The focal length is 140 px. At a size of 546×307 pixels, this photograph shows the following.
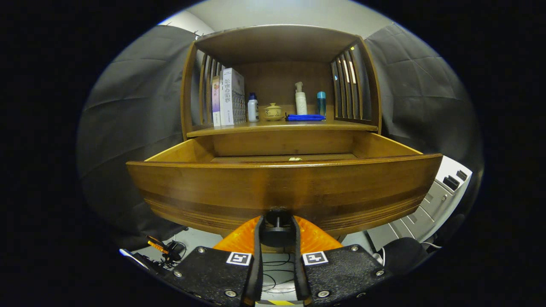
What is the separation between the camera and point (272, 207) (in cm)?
15.0

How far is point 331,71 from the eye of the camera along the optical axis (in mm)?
519

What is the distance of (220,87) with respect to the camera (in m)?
0.43

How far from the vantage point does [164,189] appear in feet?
0.51

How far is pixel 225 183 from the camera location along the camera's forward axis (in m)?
0.14

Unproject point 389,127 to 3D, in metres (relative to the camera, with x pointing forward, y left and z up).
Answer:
(0.822, -0.901, 0.293)

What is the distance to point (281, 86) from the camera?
58.0 centimetres

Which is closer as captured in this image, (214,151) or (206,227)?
(206,227)

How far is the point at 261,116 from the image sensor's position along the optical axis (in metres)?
0.63

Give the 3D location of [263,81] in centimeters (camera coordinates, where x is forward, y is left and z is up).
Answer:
(57.2, 6.5, 42.9)

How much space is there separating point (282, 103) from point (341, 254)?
66.3 cm

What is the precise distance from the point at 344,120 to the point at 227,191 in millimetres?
536

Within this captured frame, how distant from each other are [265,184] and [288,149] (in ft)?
1.06

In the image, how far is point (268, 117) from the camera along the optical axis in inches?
20.68

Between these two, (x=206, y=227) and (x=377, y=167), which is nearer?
(x=377, y=167)

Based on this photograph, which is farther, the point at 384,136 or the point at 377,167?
the point at 384,136

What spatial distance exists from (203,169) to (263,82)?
617mm

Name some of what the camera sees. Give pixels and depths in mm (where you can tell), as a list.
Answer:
- countertop (281,126): 320 mm
- dark knob (277,224)
- pulled-out wooden drawer (283,187): 139 mm
